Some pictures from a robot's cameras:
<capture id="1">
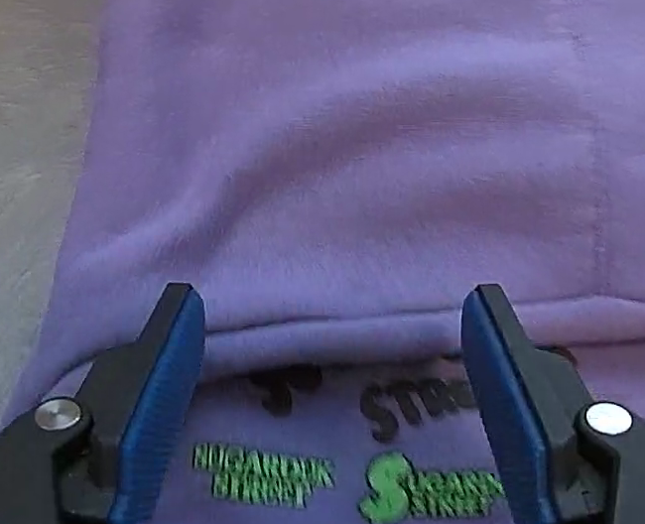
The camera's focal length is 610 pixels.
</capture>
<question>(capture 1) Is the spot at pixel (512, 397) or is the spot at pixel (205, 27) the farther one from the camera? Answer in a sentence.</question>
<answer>Between the spot at pixel (512, 397) and the spot at pixel (205, 27), the greater distance from the camera belongs to the spot at pixel (205, 27).</answer>
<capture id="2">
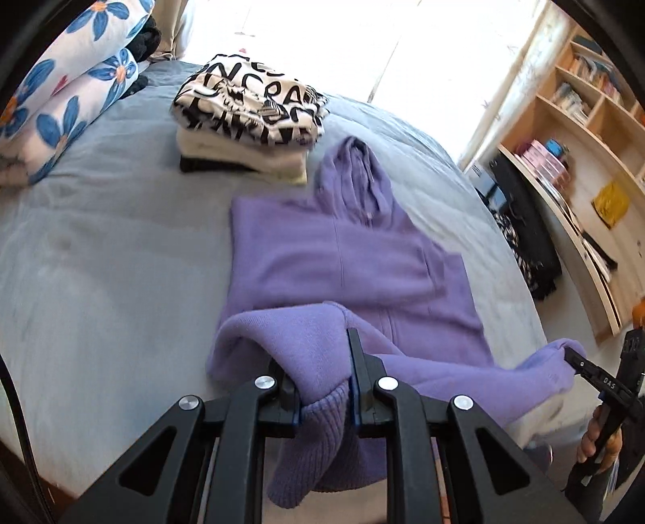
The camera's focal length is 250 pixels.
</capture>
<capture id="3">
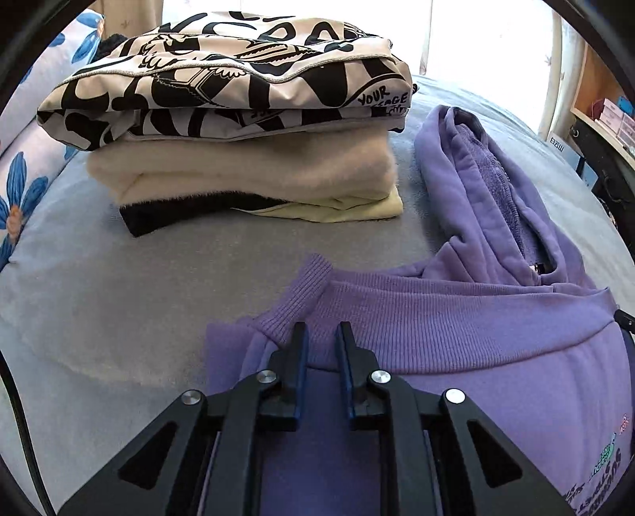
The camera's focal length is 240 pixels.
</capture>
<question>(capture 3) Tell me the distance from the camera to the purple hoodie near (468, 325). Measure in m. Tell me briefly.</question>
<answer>The depth of the purple hoodie near (468, 325) is 0.110 m.</answer>
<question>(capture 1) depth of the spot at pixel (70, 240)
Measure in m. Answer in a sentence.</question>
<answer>The spot at pixel (70, 240) is at a depth of 0.147 m.</answer>
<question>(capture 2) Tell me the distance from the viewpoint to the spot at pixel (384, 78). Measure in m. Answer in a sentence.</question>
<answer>The spot at pixel (384, 78) appears at a camera distance of 0.892 m.</answer>
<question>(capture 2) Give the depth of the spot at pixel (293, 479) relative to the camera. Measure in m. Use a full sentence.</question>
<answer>The camera's distance to the spot at pixel (293, 479) comes out to 0.082 m.</answer>
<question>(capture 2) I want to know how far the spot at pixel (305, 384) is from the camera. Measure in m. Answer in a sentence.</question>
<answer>The spot at pixel (305, 384) is at a depth of 0.078 m.</answer>
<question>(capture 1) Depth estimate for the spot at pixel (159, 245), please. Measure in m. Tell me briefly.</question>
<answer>The depth of the spot at pixel (159, 245) is 0.150 m.</answer>
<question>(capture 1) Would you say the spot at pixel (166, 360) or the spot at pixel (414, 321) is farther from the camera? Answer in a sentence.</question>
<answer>Of the spot at pixel (166, 360) and the spot at pixel (414, 321), the more distant from the viewpoint is the spot at pixel (414, 321).</answer>
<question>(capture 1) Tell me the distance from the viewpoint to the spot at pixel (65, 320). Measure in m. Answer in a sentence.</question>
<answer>By my estimate, the spot at pixel (65, 320) is 0.136 m from the camera.</answer>
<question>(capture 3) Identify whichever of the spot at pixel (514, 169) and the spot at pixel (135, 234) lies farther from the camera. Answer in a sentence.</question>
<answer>Between the spot at pixel (514, 169) and the spot at pixel (135, 234), the one lying at greater depth is the spot at pixel (514, 169).</answer>
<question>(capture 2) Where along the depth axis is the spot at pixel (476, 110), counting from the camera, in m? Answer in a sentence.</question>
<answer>From where the picture was taken, the spot at pixel (476, 110) is about 0.933 m away.</answer>
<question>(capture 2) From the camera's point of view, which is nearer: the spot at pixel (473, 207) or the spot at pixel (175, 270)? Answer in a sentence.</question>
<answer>Between the spot at pixel (473, 207) and the spot at pixel (175, 270), the one closer to the camera is the spot at pixel (175, 270).</answer>
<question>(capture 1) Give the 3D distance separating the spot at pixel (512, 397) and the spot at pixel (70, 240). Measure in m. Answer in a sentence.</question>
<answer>From the spot at pixel (512, 397) to the spot at pixel (70, 240) it is 0.112 m.</answer>
